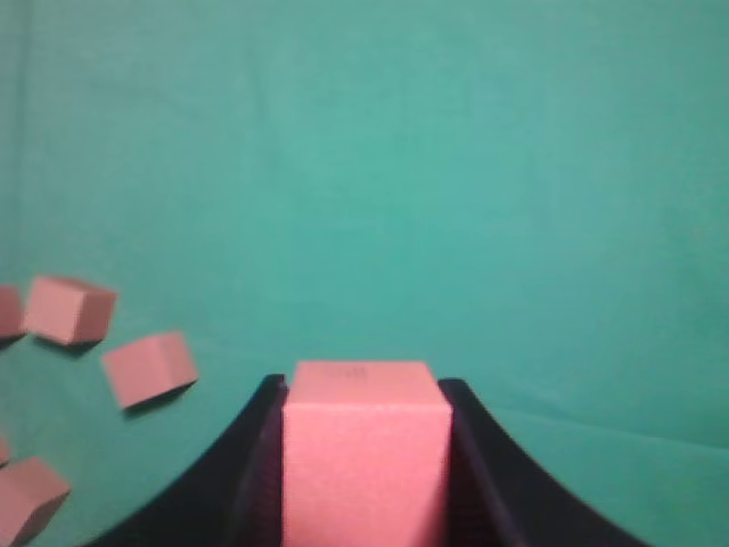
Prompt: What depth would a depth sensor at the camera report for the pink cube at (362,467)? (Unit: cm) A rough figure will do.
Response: 10

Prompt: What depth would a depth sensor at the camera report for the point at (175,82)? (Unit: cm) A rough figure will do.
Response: 32

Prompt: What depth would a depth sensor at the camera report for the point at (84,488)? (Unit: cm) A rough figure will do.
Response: 32

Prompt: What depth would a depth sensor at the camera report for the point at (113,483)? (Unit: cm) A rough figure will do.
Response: 32

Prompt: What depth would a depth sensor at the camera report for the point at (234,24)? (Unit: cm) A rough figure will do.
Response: 32

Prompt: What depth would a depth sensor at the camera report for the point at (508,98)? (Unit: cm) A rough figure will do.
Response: 29

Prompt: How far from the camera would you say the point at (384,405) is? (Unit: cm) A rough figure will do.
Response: 10

